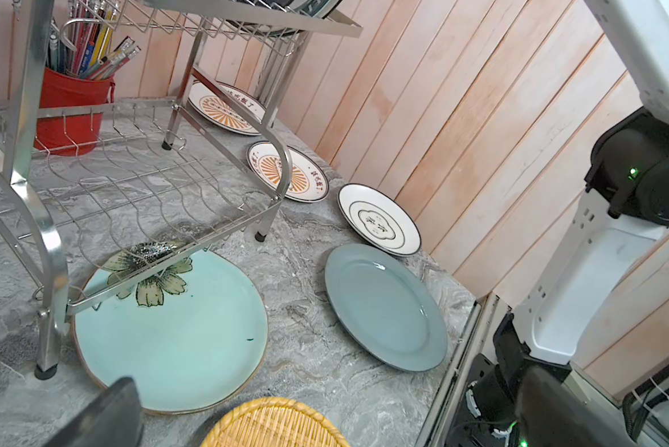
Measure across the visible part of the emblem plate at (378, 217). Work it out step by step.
Physical span ≈ 19.6 cm
Edge pixels: (341, 187), (415, 252)
Apparent span = √((415 - 341)² + (252 - 187)²) = 98 px
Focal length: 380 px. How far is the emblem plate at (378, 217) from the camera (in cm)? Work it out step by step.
Distance = focal length · physical span / apparent span = 380 · 19.6 / 98 = 76.0 cm
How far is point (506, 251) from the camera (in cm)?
81.8
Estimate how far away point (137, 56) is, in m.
0.72
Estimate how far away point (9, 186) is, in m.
0.27
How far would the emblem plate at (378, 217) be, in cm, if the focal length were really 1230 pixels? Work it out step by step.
Distance = focal length · physical span / apparent span = 1230 · 19.6 / 98 = 246.0 cm
